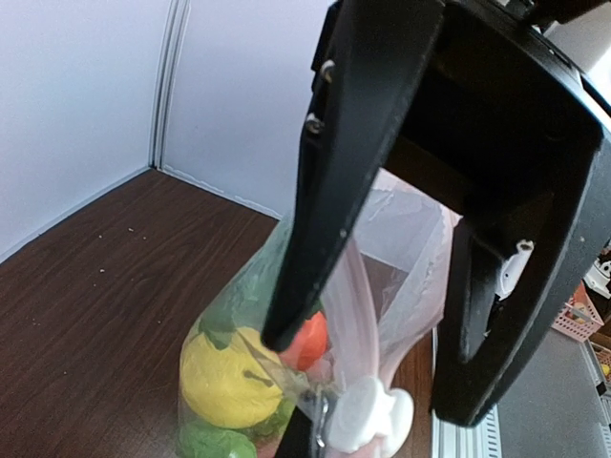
What's the spatial distance between the point at (218, 242) and the zipper at (361, 315), in mm? Number only.
Answer: 531
For this image, determine the depth of the point at (218, 242). I need it in mm. Number only.
Answer: 568
Can you estimate how far the point at (99, 160) is from the point at (535, 382), in mm? Number only.
Answer: 994
Depth of the zipper at (361, 315) from the viewer, in mm? Number only.
Answer: 70
